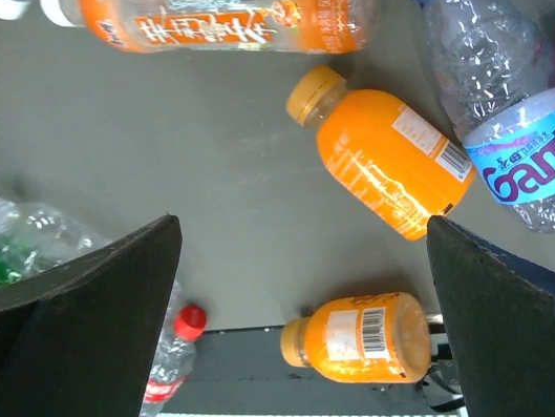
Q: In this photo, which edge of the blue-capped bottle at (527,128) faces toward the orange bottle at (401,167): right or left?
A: left
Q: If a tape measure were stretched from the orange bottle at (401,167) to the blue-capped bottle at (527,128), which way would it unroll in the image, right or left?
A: right
